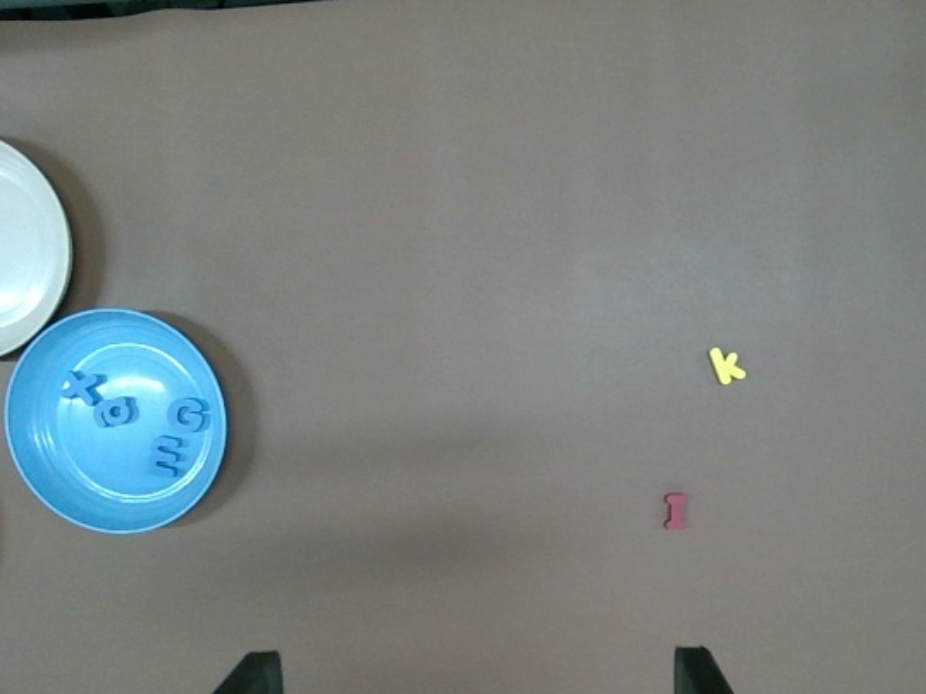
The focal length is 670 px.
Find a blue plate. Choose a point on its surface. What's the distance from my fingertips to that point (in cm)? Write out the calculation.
Where the fingertips would meet: pixel (479, 659), depth ≈ 16.4 cm
Blue plate: pixel (116, 405), depth ≈ 59.5 cm
Ahead = object depth - fingertip depth = 59.5 - 16.4 = 43.1 cm
Right of the fingertips ≈ -35.6 cm
Down from the fingertips ≈ -7.0 cm
Total distance = √(ahead² + right² + down²) = √(43.1² + (-35.6)² + (-7.0)²) = 56.3 cm
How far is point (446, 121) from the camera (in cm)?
57.3
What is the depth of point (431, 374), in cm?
59.1
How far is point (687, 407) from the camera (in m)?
0.585
